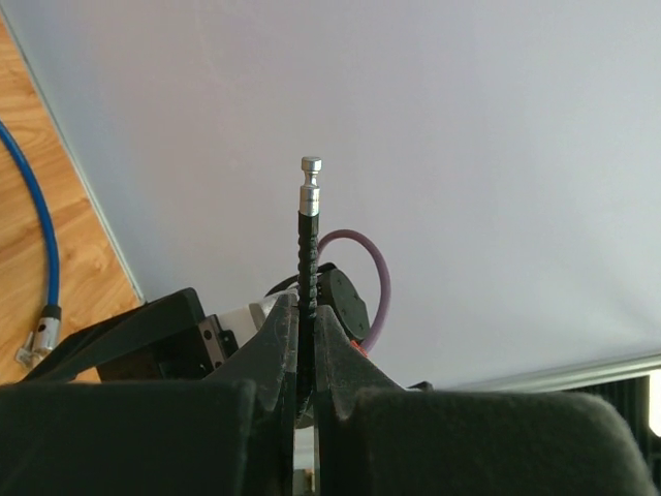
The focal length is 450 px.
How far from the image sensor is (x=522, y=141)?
28.49 inches

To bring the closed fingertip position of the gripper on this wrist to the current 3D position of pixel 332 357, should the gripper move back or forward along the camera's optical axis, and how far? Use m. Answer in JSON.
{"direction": "back", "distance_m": 0.056}

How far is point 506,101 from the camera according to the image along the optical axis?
0.700m

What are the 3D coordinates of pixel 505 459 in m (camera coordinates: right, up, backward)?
(0.012, -0.015, -0.032)

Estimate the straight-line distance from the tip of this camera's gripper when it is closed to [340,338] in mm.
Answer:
45

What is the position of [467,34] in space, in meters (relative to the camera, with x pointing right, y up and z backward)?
(0.200, 0.313, -0.665)

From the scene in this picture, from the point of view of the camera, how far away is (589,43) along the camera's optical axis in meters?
0.667

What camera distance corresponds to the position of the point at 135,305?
0.741 m

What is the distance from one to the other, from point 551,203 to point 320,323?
0.751 m

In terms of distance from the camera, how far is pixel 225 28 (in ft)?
2.179

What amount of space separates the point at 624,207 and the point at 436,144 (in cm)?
33.7

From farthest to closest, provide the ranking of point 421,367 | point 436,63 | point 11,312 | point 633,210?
point 421,367 → point 633,210 → point 436,63 → point 11,312

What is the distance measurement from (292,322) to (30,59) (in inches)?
31.32

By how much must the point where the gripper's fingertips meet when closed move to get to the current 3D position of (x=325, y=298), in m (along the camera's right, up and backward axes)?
(0.005, -0.015, -0.163)

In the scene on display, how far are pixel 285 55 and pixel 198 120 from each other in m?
0.174

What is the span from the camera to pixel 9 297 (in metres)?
0.488

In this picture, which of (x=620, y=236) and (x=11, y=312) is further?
(x=620, y=236)

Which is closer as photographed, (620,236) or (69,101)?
(69,101)

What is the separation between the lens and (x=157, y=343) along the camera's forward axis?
26.7cm

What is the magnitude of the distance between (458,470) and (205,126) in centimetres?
75.4

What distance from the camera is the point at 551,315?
0.848m

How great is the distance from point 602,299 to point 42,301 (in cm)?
90.7

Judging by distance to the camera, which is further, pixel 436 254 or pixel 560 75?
pixel 436 254

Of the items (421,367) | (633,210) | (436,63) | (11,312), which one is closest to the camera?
(11,312)

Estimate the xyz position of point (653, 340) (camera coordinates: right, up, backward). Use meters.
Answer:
(0.610, -0.176, -0.866)

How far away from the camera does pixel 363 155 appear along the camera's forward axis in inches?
28.99

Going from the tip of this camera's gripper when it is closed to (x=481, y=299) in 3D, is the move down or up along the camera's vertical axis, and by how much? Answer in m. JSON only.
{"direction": "down", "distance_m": 0.075}
